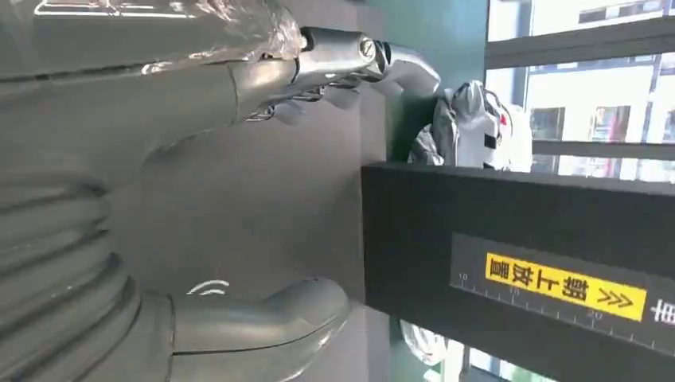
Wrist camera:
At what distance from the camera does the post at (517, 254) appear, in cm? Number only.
25.4
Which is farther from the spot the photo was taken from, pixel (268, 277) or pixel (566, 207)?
pixel (268, 277)
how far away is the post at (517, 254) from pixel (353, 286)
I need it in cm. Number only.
16.0
